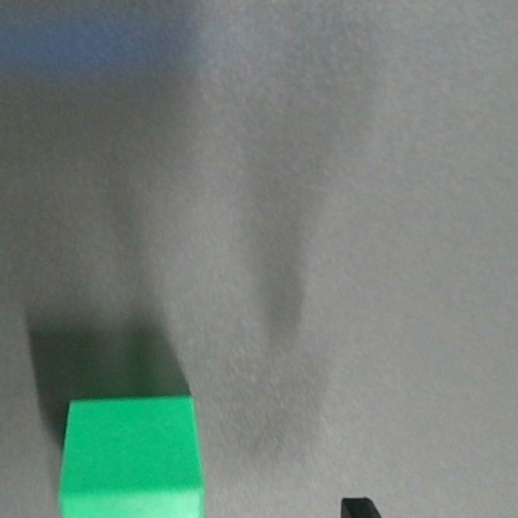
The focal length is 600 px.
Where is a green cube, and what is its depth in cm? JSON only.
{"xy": [131, 495], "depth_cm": 13.7}
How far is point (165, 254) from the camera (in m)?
0.142
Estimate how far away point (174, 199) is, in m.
0.135
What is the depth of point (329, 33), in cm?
12.1
